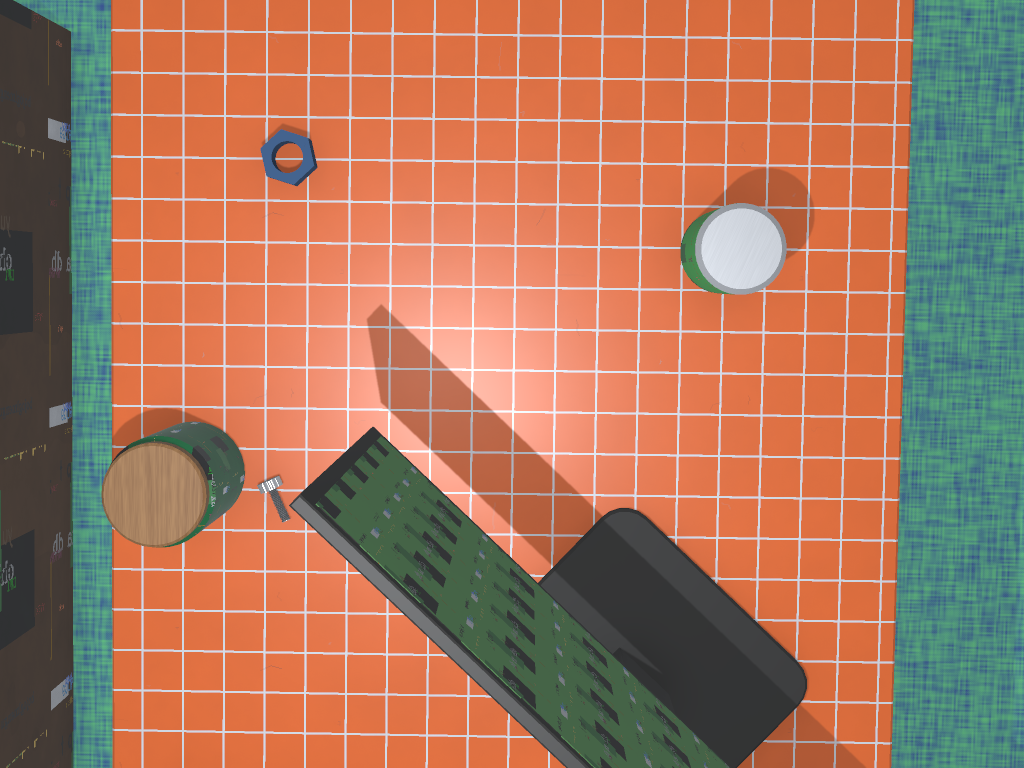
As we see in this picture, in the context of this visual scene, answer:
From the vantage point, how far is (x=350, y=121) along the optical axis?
4.114 ft

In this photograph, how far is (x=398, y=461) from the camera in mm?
1087

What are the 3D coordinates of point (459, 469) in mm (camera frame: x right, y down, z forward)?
(-42, 69, 1271)

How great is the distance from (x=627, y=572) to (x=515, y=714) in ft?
1.63

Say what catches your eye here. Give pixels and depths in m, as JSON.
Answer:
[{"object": "can", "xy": [734, 249], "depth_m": 1.136}, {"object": "monitor", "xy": [545, 642], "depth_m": 0.962}]

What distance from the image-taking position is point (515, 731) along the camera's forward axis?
1.28m

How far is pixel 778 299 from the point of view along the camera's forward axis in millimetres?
1259

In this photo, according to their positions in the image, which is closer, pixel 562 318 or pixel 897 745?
pixel 562 318

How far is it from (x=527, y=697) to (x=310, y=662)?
0.52 meters

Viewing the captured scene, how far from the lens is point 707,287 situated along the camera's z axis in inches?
47.18

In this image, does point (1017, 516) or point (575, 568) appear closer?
point (575, 568)

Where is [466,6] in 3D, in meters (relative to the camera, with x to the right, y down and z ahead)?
(-0.036, -0.298, 1.247)

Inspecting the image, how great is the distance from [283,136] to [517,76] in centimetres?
19.0

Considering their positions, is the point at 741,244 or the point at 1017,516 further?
the point at 1017,516

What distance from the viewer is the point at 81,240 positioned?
7.099ft

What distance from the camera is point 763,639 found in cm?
126.7

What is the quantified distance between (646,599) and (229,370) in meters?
0.38

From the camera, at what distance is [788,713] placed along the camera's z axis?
1271mm
